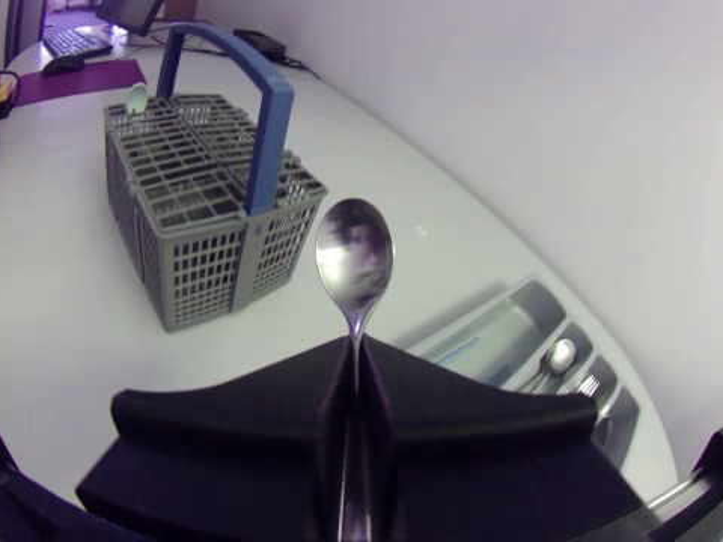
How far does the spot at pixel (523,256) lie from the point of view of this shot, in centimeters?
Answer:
61.8
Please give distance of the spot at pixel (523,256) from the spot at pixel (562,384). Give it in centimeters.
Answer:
31.2
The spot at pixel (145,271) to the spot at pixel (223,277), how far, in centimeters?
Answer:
7.4
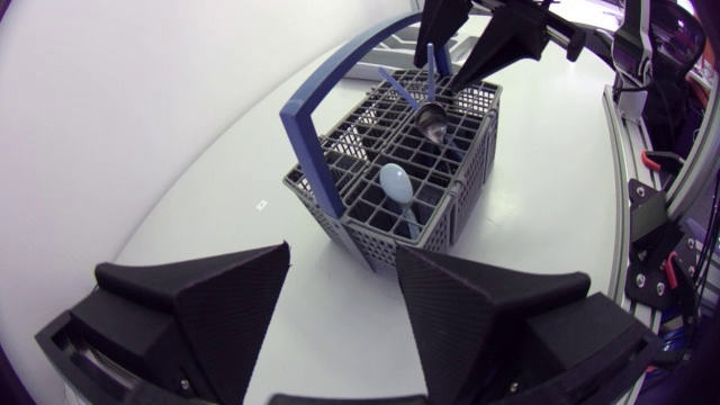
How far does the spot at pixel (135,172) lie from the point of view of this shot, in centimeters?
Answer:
50.0
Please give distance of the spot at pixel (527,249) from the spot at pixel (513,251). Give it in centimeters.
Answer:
1.7
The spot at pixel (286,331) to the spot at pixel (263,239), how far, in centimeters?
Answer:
14.7
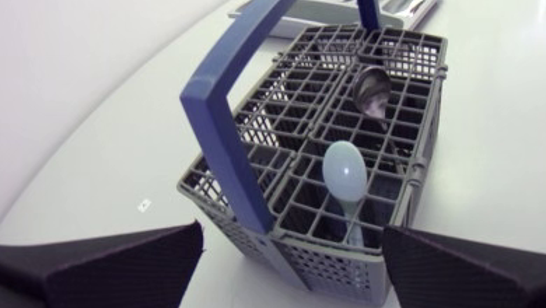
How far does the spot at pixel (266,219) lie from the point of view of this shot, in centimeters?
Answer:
16.6
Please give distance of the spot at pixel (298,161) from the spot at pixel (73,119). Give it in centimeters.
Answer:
63.3
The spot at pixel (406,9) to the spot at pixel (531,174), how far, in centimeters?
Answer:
41.0
